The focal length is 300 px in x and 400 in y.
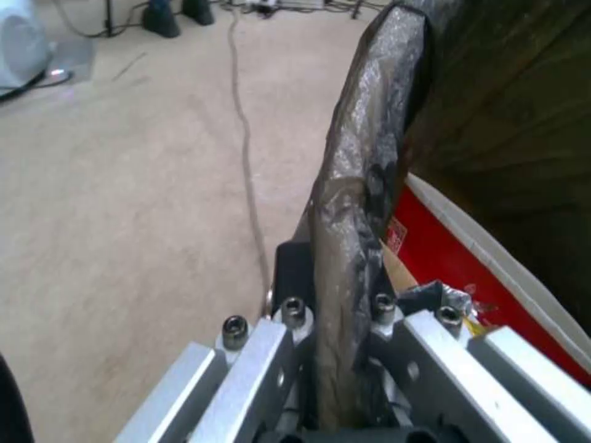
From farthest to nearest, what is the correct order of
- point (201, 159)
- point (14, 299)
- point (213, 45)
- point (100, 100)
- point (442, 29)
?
point (213, 45), point (100, 100), point (201, 159), point (14, 299), point (442, 29)

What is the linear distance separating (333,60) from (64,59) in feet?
3.616

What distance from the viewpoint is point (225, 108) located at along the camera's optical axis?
1.026m

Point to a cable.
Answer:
(246, 160)

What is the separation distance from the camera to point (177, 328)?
0.587 m

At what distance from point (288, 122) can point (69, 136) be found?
68.3 centimetres

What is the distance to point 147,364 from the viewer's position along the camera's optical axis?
1.785ft

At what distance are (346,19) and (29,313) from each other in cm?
155.3

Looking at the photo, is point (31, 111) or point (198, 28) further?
point (198, 28)

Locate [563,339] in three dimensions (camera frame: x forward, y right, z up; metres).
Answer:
(0.188, 0.171, -0.056)

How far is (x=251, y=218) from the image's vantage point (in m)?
0.767

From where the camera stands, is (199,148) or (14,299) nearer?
(14,299)

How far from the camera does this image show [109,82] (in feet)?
3.604

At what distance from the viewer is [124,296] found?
0.617 metres

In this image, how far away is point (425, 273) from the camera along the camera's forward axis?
0.823 feet

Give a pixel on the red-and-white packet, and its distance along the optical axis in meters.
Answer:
[468, 270], 0.222 meters

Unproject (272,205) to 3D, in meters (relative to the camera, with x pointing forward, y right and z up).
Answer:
(0.794, -0.058, 0.033)

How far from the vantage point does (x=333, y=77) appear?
1193mm

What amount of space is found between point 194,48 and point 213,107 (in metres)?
0.382
